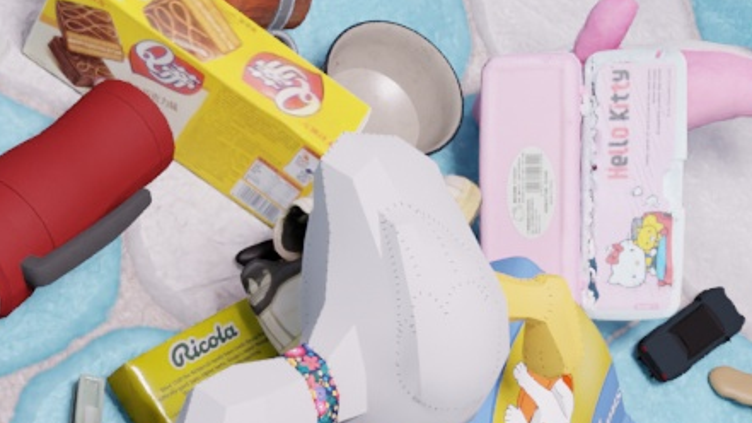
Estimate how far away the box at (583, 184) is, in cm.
116.3
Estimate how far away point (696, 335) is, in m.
1.236
